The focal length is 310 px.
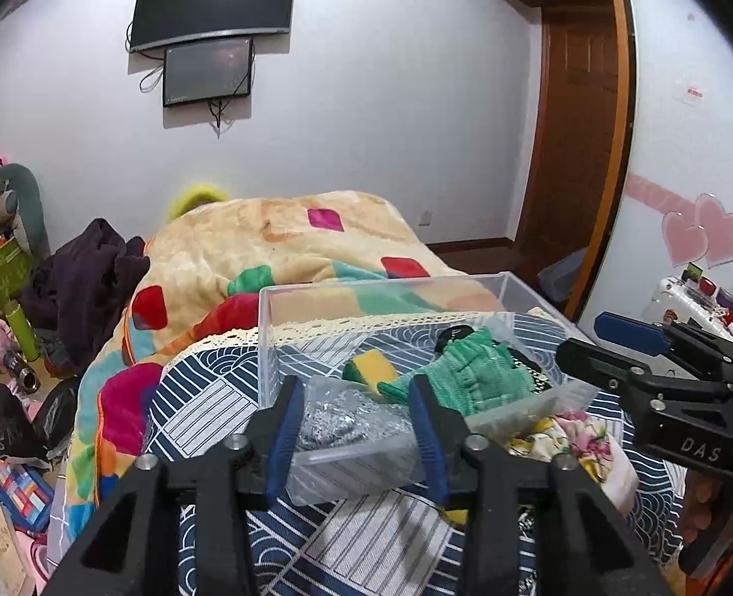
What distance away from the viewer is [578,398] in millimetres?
184

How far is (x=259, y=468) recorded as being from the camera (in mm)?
67

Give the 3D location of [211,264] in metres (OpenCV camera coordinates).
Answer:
(-0.314, -0.070, 0.572)

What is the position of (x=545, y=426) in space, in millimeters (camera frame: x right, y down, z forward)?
(127, 89, 178)

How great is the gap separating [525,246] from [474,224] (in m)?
0.472

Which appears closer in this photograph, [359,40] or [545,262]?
[359,40]

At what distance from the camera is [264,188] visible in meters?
1.367

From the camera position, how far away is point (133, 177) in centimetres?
103.3

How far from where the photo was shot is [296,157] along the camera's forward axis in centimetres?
135.6

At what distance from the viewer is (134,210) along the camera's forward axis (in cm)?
110.6

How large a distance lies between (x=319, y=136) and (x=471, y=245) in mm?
1335

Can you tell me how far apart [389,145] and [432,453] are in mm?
1679

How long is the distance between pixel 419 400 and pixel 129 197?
1553 millimetres

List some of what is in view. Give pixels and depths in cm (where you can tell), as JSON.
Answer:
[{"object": "silver glittery bag", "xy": [342, 424], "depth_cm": 15.3}, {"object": "yellow sponge", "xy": [373, 371], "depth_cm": 22.1}, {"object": "striped bedspread", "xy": [357, 549], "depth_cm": 13.9}, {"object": "clear plastic bin", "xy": [388, 295]}, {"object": "patchwork blanket", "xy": [297, 247], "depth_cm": 60.8}, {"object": "green knit glove", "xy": [478, 373], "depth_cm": 19.5}]

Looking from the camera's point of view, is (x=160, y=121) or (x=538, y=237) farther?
(x=538, y=237)

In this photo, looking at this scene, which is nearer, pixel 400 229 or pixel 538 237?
pixel 400 229

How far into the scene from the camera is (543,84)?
1.538 m

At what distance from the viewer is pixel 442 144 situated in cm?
163.7
